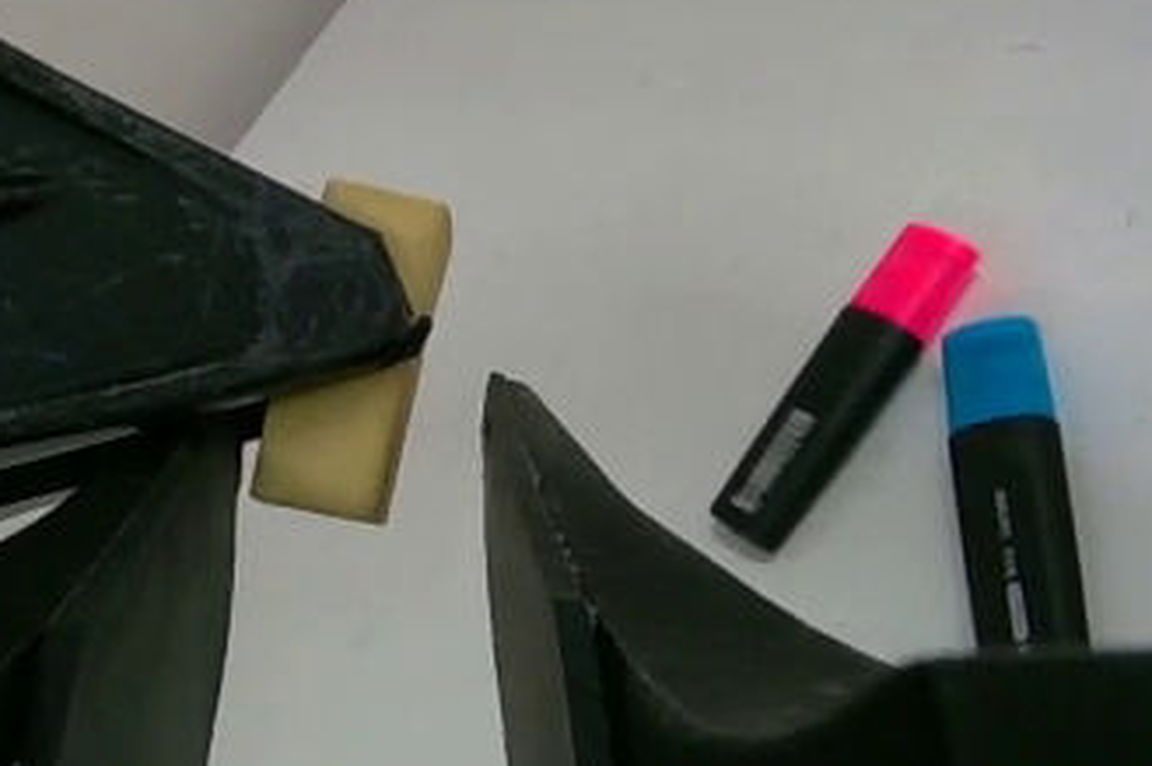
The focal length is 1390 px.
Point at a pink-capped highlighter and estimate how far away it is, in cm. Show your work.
Location: (849, 379)
Opposite edges: (738, 529), (954, 235)
Size in pixels = √((954 - 738)² + (529 - 235)²) = 365 px
True size ≈ 10.4 cm
Depth = focal length · true size / size in pixels = 1390 · 10.4 / 365 = 39.6 cm
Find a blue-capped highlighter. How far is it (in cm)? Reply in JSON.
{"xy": [1006, 477], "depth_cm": 33.7}
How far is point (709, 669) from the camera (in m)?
0.075
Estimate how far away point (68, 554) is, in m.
0.096
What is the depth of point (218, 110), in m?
0.748
